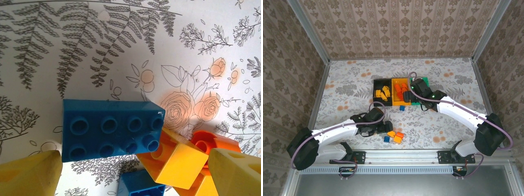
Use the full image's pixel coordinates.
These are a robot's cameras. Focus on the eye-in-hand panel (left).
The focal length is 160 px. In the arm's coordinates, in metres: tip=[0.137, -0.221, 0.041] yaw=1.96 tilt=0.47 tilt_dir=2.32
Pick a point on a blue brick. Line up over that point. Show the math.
Blue brick: pixel (110, 132)
Where the gripper would land: (129, 150)
Error right in the picture ≈ -0.011 m
Error up in the picture ≈ 0.014 m
Picture right, in the arm's axes = (cos(yaw), sin(yaw)) = (cos(1.96), sin(1.96)) = (-0.379, 0.925)
Picture up, in the arm's axes = (-sin(yaw), cos(yaw)) = (-0.925, -0.379)
Move = error right × picture right + error up × picture up = -0.011 × (-0.379, 0.925) + 0.014 × (-0.925, -0.379) = (-0.009, -0.015) m
New position = tip + move = (0.137, -0.221) + (-0.009, -0.015) = (0.128, -0.236) m
Distance to move = √((-0.009)² + (-0.015)²) = 0.017 m
Lined up to begin with (within 0.02 m)? 0.017 < 0.02, so yes
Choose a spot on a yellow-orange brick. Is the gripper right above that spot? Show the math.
Yellow-orange brick: pixel (171, 161)
Where the gripper would land: (129, 150)
Error right in the picture ≈ 0.028 m
Error up in the picture ≈ -0.014 m
Picture right, in the arm's axes = (cos(yaw), sin(yaw)) = (cos(1.96), sin(1.96)) = (-0.379, 0.925)
Picture up, in the arm's axes = (-sin(yaw), cos(yaw)) = (-0.925, -0.379)
Move = error right × picture right + error up × picture up = 0.028 × (-0.379, 0.925) + (-0.014) × (-0.925, -0.379) = (0.002, 0.031) m
New position = tip + move = (0.137, -0.221) + (0.002, 0.031) = (0.139, -0.190) m
Distance to move = √(0.002² + 0.031²) = 0.031 m
Lined up (within 0.02 m)? 0.031 ≥ 0.02, so no
